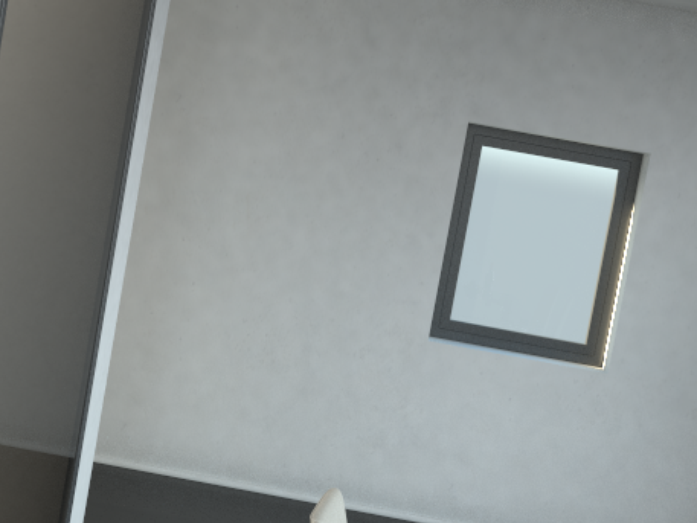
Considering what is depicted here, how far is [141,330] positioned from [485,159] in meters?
1.94

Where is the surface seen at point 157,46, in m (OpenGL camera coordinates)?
(-0.69, 0.77, -4.87)

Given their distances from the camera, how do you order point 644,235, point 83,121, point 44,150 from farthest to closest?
point 644,235 > point 83,121 > point 44,150

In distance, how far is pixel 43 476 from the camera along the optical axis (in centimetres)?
429

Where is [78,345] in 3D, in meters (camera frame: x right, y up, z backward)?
(-0.89, -0.28, -4.46)

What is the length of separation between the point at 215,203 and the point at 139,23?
2243mm

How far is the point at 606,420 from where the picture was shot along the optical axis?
670 centimetres

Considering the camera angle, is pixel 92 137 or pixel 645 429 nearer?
pixel 92 137

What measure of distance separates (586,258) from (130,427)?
2455 mm

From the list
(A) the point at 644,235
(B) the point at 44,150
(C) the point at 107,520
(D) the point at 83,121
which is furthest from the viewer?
(A) the point at 644,235

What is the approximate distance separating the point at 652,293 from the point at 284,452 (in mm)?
1981

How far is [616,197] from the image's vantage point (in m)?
6.82

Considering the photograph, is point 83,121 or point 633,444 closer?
point 83,121

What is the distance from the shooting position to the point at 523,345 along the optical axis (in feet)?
22.6

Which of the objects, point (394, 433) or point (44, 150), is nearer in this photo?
point (44, 150)

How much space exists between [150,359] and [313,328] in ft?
2.73

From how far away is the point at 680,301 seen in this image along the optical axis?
262 inches

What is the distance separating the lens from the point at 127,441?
679 cm

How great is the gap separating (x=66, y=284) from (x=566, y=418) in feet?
10.8

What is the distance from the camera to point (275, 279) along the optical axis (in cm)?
671

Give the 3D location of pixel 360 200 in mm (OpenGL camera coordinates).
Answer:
(60, 301, -6669)

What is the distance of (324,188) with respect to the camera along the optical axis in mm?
6669

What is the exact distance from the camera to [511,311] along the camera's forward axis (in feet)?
22.6
